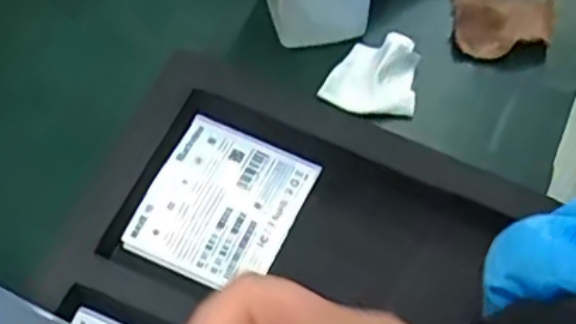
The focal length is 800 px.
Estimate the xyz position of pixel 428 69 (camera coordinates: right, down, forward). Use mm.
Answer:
(82, -53, 463)

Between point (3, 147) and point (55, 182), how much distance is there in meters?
0.040

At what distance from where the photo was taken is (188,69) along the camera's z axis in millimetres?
433

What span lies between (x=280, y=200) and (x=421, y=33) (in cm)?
14.6

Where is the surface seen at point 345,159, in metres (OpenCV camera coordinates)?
(0.030, -0.001, 0.408)

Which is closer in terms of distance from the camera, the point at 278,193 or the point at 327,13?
the point at 278,193

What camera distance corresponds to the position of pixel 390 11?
47.4 centimetres

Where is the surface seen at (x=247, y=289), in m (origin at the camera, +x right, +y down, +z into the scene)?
(-0.010, 0.033, 0.205)

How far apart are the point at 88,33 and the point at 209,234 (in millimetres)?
143

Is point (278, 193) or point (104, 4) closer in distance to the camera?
point (278, 193)

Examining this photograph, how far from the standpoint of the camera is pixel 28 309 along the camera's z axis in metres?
0.347

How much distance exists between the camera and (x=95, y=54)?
1.484 ft

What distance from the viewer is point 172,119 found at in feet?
1.373

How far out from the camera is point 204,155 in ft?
1.384

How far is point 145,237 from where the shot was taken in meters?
0.399

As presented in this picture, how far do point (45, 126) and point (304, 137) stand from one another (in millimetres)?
136

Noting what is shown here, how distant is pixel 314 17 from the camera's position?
45.3 centimetres

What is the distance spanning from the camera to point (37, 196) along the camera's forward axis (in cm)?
40.9

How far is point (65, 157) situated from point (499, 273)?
0.804ft

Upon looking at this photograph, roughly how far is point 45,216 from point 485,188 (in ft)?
0.708
